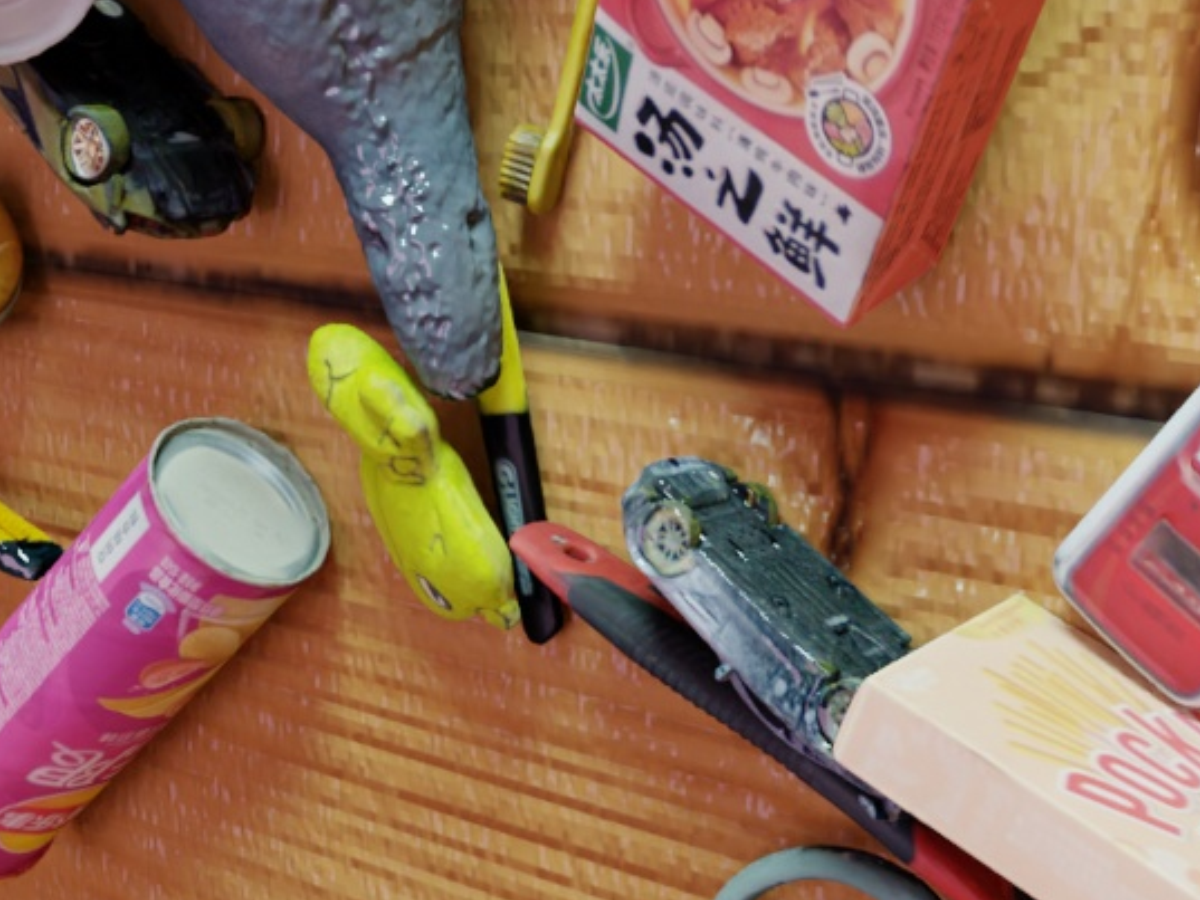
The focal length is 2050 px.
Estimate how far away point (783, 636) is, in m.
0.546
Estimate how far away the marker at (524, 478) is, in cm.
64.1
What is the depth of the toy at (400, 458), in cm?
63.9
